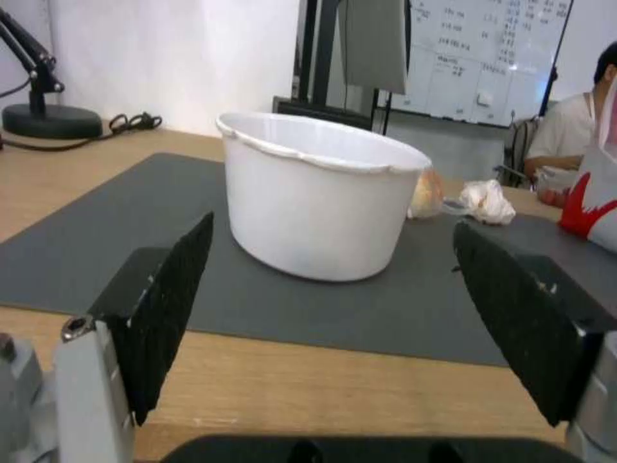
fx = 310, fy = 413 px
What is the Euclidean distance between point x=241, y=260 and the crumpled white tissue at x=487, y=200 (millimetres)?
417 mm.
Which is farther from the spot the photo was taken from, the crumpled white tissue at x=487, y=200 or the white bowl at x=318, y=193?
The crumpled white tissue.
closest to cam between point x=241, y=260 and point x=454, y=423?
Point x=454, y=423.
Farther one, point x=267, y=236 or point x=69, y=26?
Point x=69, y=26.
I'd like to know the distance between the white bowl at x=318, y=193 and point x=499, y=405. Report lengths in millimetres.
167 mm.
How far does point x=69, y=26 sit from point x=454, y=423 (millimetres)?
875 mm.
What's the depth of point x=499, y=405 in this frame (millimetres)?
207 mm.
